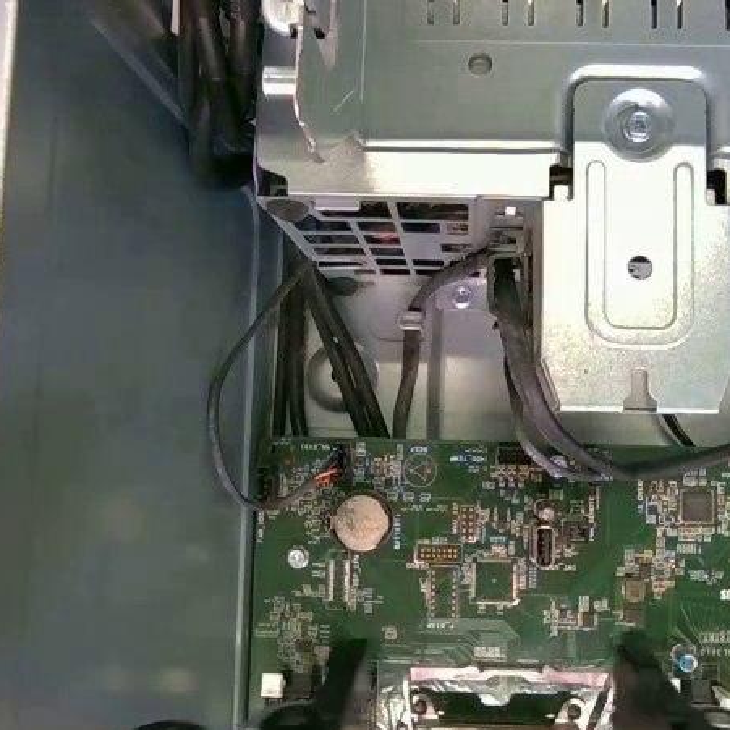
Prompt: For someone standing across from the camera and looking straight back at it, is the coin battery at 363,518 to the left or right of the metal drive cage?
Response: right

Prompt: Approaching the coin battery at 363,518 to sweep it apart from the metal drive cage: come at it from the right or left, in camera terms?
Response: right

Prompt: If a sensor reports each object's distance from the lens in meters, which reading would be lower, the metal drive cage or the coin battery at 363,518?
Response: the metal drive cage

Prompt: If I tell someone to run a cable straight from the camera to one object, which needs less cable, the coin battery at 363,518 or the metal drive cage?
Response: the metal drive cage

